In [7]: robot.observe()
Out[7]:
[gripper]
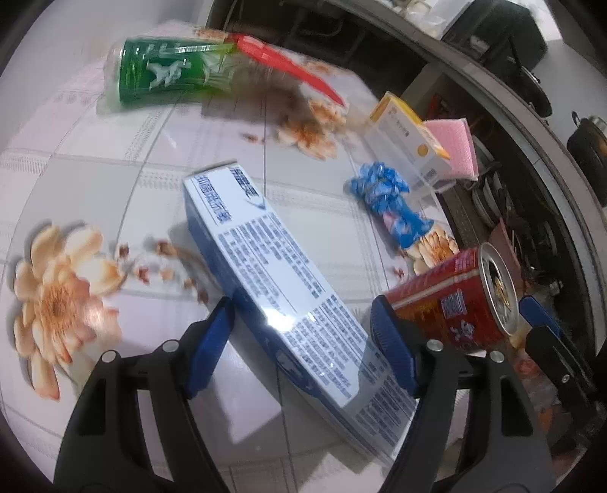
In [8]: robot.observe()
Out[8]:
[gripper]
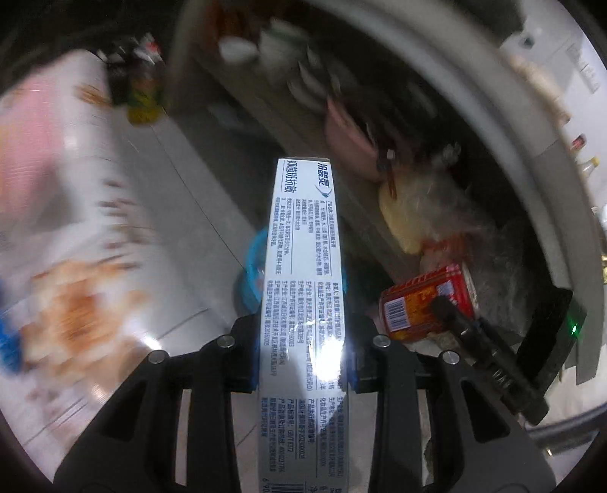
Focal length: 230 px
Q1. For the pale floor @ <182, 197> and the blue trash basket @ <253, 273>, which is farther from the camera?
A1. pale floor

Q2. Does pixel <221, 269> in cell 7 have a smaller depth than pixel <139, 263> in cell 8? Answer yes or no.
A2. Yes.

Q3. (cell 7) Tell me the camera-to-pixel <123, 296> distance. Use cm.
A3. 9.6

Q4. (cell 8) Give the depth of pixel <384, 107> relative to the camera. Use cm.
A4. 60.5

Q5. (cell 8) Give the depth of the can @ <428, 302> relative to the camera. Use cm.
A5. 17.5

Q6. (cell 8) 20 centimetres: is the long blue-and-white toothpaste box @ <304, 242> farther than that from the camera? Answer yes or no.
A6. No.

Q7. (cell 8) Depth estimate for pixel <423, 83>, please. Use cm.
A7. 51.4

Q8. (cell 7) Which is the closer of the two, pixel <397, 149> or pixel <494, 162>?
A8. pixel <397, 149>

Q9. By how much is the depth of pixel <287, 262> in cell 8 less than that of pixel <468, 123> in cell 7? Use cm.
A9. 73.2

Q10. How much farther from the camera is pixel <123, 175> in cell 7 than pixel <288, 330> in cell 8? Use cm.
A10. 4.1

